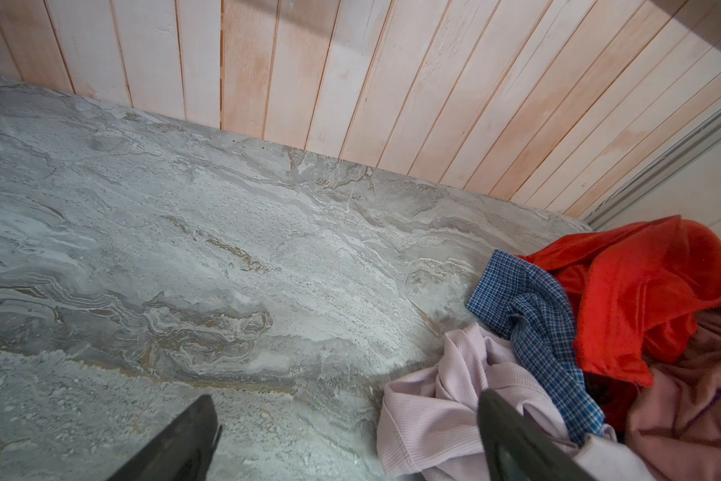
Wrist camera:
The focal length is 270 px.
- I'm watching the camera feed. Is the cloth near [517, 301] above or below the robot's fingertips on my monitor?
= above
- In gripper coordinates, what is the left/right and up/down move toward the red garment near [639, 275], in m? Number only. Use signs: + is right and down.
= 0.27, 0.05
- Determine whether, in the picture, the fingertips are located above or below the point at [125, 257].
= below
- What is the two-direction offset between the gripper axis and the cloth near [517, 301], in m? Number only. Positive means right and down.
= 0.20, 0.10
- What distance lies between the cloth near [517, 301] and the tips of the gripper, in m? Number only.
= 0.29
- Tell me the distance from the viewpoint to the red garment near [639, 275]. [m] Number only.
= 0.25
